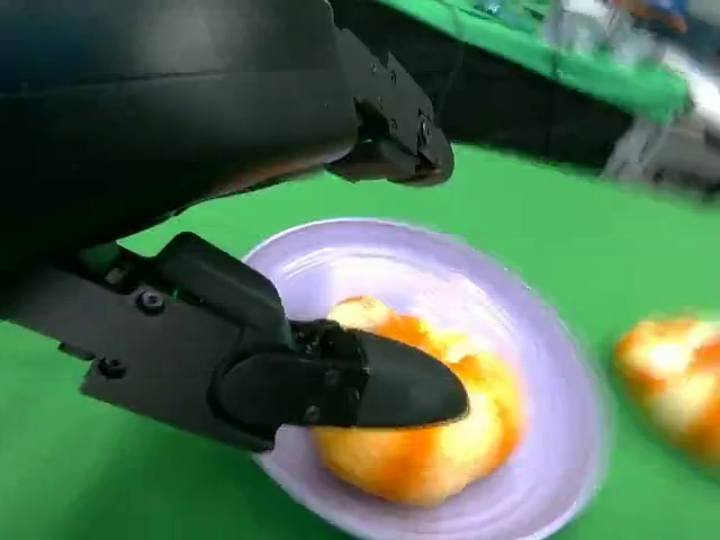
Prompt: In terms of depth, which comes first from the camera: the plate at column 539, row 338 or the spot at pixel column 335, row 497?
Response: The spot at pixel column 335, row 497

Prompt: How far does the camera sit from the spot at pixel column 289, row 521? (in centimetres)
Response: About 16.8 cm

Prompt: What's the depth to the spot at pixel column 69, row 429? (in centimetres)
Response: About 17.5 cm

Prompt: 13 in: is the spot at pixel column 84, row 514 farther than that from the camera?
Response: No

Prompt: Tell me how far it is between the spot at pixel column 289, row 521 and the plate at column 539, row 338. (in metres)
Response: About 0.182 m

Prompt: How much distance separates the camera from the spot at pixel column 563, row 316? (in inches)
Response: About 12.4 in

